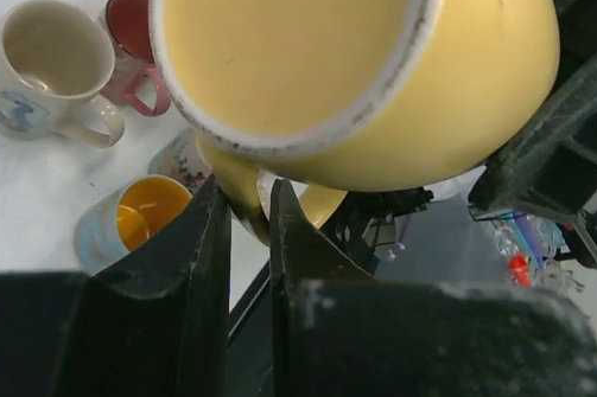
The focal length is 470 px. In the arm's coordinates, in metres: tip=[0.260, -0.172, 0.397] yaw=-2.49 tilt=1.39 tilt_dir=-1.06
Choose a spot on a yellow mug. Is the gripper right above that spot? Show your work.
Yellow mug: at (354, 26)
Spot straight below the gripper: (12, 294)
Offset right in the image ≈ -0.026 m (as if seen from straight overhead; perspective puts the point's pixel right of the landing spot)
Offset up in the image ≈ 0.007 m
Image right, in the arm's axes = (cos(yaw), sin(yaw)) = (cos(-2.49), sin(-2.49)) = (-0.795, -0.606)
Image up, in the arm's axes = (-sin(yaw), cos(yaw)) = (0.606, -0.795)
Move = offset right · image right + offset up · image up = -0.026 · (-0.795, -0.606) + 0.007 · (0.606, -0.795) = (0.025, 0.010) m
Goal = tip + move = (0.260, -0.172) + (0.025, 0.010) = (0.285, -0.162) m
Distance to move = √(0.025² + 0.010²) = 0.027 m
Lined up (within 0.02 m)? 0.027 ≥ 0.02, so no
